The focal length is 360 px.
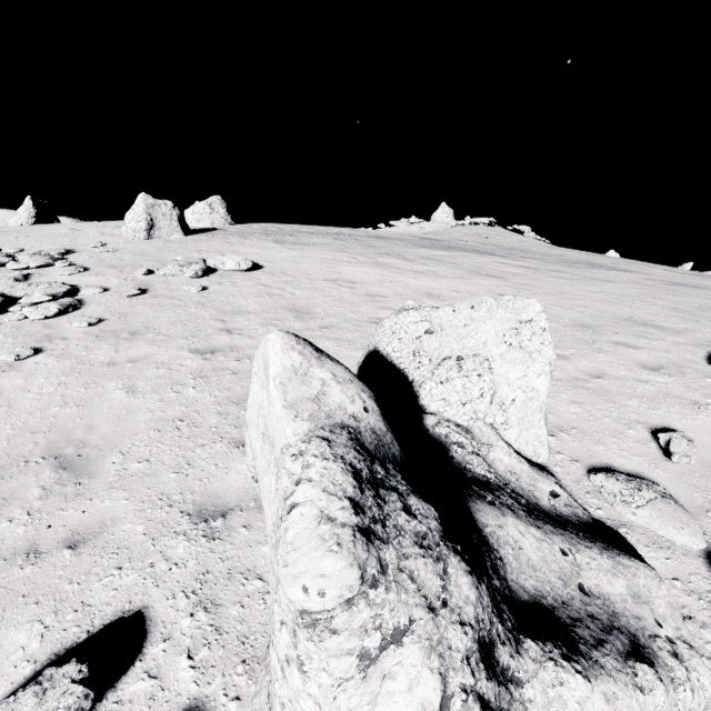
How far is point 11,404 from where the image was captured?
19.8ft

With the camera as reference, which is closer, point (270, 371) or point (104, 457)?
point (270, 371)

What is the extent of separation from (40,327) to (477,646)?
11.1 metres

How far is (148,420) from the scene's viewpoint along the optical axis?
5668mm

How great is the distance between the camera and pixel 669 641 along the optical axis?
107 inches

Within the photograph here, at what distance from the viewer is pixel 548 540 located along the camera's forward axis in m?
3.17

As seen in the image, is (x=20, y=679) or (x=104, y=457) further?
(x=104, y=457)

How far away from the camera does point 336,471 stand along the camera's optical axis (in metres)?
1.96

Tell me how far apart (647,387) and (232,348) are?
8.19 meters

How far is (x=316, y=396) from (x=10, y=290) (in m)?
13.2

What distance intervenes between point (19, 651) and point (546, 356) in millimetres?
6185

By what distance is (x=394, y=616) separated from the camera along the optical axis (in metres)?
1.62

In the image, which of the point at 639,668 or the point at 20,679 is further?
the point at 20,679

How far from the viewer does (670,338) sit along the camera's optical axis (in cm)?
853

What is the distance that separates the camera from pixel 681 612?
3301 millimetres

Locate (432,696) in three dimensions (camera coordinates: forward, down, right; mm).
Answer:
(1497, 1434, 325)

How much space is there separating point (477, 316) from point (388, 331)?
4.24 feet

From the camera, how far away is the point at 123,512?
4199mm

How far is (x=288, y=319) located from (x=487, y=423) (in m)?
6.06

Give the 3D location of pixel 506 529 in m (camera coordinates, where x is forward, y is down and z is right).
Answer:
(3.05, 1.49, 1.29)

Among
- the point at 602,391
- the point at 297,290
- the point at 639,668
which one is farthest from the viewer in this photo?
the point at 297,290

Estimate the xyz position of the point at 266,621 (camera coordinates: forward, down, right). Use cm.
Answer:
(323, 242, -81)

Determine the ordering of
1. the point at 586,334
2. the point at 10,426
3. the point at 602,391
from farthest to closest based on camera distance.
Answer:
1. the point at 586,334
2. the point at 602,391
3. the point at 10,426
